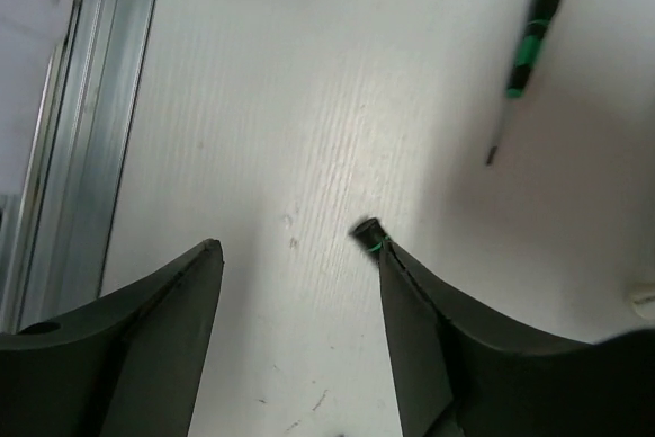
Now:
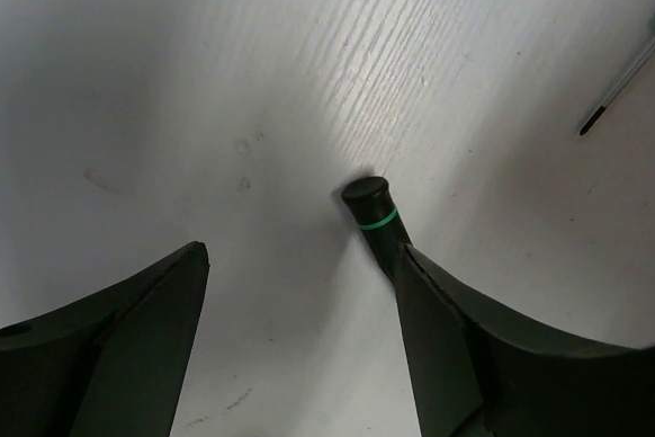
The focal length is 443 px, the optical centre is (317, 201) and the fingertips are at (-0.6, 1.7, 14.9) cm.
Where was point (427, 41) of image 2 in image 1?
[378, 135]
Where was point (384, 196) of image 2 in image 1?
[377, 227]
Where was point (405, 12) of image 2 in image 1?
[362, 123]
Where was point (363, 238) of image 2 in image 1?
[371, 257]
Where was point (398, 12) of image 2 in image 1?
[358, 124]
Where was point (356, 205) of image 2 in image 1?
[362, 237]
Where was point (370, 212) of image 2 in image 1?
[371, 238]
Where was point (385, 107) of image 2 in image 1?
[365, 177]
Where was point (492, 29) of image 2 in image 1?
[413, 120]
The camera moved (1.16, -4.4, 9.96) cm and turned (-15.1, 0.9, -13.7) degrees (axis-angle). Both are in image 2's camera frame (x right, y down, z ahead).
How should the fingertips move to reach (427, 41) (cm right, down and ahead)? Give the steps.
In image 1: (378, 135)
Lens distortion: small
Corrected for the turn = (378, 135) rotated by (15.1, -0.9, 13.7) degrees = (405, 27)
Parallax in x = 405 - 427 = -22 px
Pixels from centre = 405 - 317 = 88 px
Depth = (focal length * move right - pixels from centre * move ahead) / parallax = (443 * 1.16 - 88 * 9.96) / (-22) = (513.88 - 876.48) / (-22) = -362.6 / (-22) = 16.5 cm
Right of the camera = (x - centre x) * depth / focal length = (427 - 317) * 16.5 / 443 = 4.1 cm
Down from the camera = (y - centre y) * depth / focal length = (41 - 201) * 16.5 / 443 = -6.0 cm
Offset = (right, down, depth) - fingertips = (4.1, -6.0, 16.5) - (-0.6, 1.7, 14.9) = (4.7, -7.7, 1.6) cm
Would closing now pinch that exact spot? no
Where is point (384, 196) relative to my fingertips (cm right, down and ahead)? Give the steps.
In image 1: (377, 227)
Lens distortion: small
Corrected for the turn = (377, 227) rotated by (15.1, -0.9, 13.7) degrees = (377, 123)
Parallax in y = 123 - 196 = -73 px
Pixels from centre = 123 - 201 = -78 px
Depth = (focal length * move down - pixels from centre * move ahead) / parallax = (443 * (-4.4) - (-78) * 9.96) / (-73) = (-1949.2 - (-776.88)) / (-73) = -1172.32 / (-73) = 16.1 cm
Right of the camera = (x - centre x) * depth / focal length = (384 - 317) * 16.1 / 443 = 2.4 cm
Down from the camera = (y - centre y) * depth / focal length = (196 - 201) * 16.1 / 443 = -0.2 cm
Offset = (right, down, depth) - fingertips = (2.4, -0.2, 16.1) - (-0.6, 1.7, 14.9) = (3.0, -1.9, 1.2) cm
Would closing now pinch that exact spot? no
